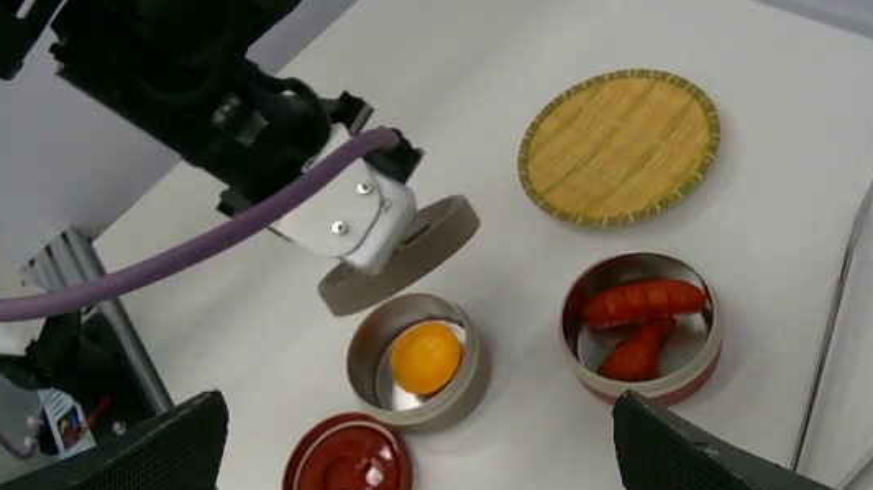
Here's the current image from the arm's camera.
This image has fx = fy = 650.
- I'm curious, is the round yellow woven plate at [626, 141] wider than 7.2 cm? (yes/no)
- yes
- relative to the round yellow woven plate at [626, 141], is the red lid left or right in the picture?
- left
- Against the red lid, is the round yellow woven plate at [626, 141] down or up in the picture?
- up
